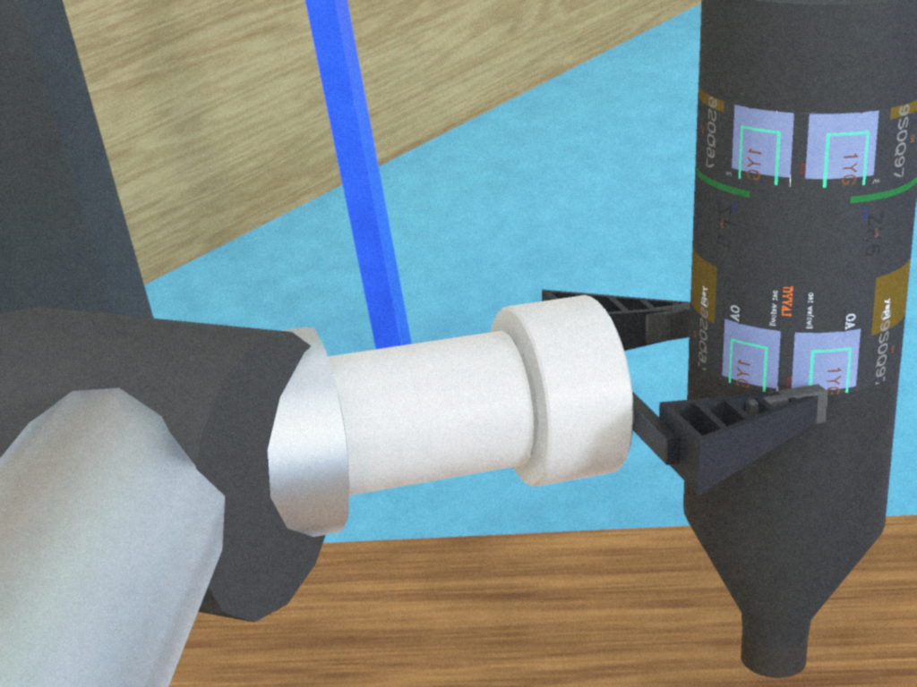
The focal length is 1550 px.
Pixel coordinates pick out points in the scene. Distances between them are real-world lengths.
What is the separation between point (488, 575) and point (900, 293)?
0.345m

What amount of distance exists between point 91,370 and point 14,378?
31mm

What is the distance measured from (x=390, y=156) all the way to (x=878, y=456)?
2.794 meters

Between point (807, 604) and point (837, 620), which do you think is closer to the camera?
point (807, 604)

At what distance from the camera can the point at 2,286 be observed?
117.7 cm

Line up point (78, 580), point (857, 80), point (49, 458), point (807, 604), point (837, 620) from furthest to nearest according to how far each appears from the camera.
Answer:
point (837, 620), point (807, 604), point (857, 80), point (49, 458), point (78, 580)

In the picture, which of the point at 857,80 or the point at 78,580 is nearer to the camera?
the point at 78,580

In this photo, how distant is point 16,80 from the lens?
3.554 feet

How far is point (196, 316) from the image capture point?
2.910 m

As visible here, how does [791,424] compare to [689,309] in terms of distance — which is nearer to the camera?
[791,424]

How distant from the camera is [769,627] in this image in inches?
27.31

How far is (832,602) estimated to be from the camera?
82.5 cm

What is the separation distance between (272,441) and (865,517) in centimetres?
25.8

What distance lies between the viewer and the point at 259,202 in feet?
10.422

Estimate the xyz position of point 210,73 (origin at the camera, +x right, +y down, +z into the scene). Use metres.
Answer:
(-0.479, -0.523, 3.002)

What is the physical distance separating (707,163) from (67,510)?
294 millimetres

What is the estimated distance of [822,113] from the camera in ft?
1.877

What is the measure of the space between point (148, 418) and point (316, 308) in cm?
235.7

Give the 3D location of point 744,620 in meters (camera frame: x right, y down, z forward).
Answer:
(0.130, 0.126, 0.706)

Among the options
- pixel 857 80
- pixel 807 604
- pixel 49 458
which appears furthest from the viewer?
pixel 807 604

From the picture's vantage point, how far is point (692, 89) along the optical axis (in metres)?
3.474

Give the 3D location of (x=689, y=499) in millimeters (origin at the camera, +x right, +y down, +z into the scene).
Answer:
(101, 68, 676)

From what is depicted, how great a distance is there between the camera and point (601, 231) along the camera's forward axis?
9.731 ft
